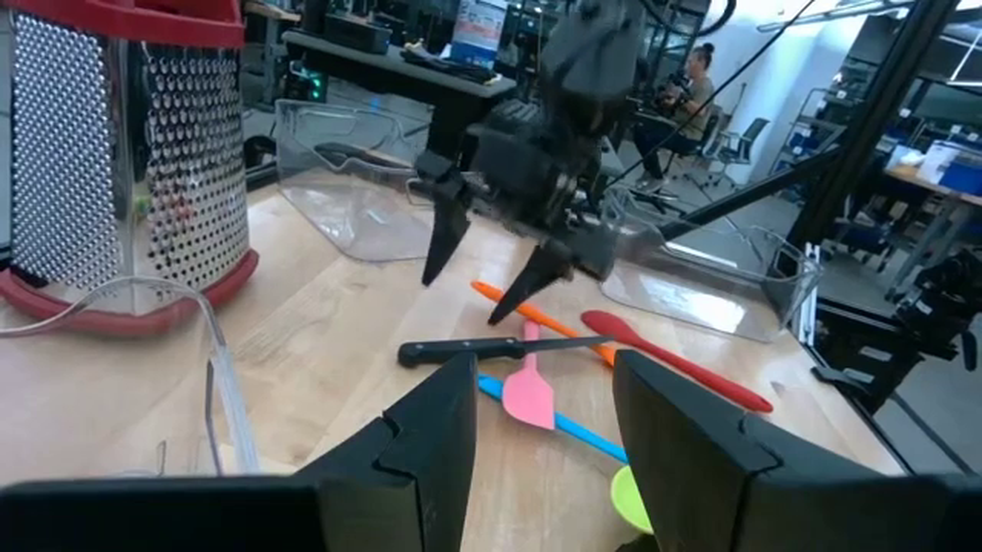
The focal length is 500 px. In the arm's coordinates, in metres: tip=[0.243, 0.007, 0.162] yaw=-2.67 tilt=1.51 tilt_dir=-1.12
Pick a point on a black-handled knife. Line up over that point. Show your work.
Black-handled knife: at (499, 347)
Where the gripper would land: below the picture
Error right in the picture ≈ 0.034 m
Error up in the picture ≈ 0.262 m
Picture right, in the arm's axes = (cos(yaw), sin(yaw)) = (cos(-2.67), sin(-2.67)) = (-0.891, -0.454)
Picture up, in the arm's axes = (-sin(yaw), cos(yaw)) = (0.454, -0.891)
Move = error right × picture right + error up × picture up = 0.034 × (-0.891, -0.454) + 0.262 × (0.454, -0.891) = (0.089, -0.249) m
Target = tip + move = (0.243, 0.007) + (0.089, -0.249) = (0.332, -0.242) m
Distance to move = √(0.089² + (-0.249)²) = 0.264 m
Already lined up (within 0.02 m)? 0.264 ≥ 0.02, so no
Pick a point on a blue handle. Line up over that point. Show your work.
Blue handle: at (611, 451)
Where the gripper would land: below the picture
Error right in the picture ≈ 0.113 m
Error up in the picture ≈ 0.166 m
Picture right, in the arm's axes = (cos(yaw), sin(yaw)) = (cos(-2.67), sin(-2.67)) = (-0.891, -0.454)
Picture up, in the arm's axes = (-sin(yaw), cos(yaw)) = (0.454, -0.891)
Move = error right × picture right + error up × picture up = 0.113 × (-0.891, -0.454) + 0.166 × (0.454, -0.891) = (-0.025, -0.199) m
Target = tip + move = (0.243, 0.007) + (-0.025, -0.199) = (0.218, -0.192) m
Distance to move = √((-0.025)² + (-0.199)²) = 0.201 m
Already lined up (within 0.02 m)? 0.201 ≥ 0.02, so no
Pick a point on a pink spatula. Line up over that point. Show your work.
Pink spatula: at (527, 397)
Where the gripper would land: below the picture
Error right in the picture ≈ 0.054 m
Error up in the picture ≈ 0.200 m
Picture right, in the arm's axes = (cos(yaw), sin(yaw)) = (cos(-2.67), sin(-2.67)) = (-0.891, -0.454)
Picture up, in the arm's axes = (-sin(yaw), cos(yaw)) = (0.454, -0.891)
Move = error right × picture right + error up × picture up = 0.054 × (-0.891, -0.454) + 0.200 × (0.454, -0.891) = (0.043, -0.203) m
Target = tip + move = (0.243, 0.007) + (0.043, -0.203) = (0.286, -0.196) m
Distance to move = √(0.043² + (-0.203)²) = 0.208 m
Already lined up (within 0.02 m)? 0.208 ≥ 0.02, so no
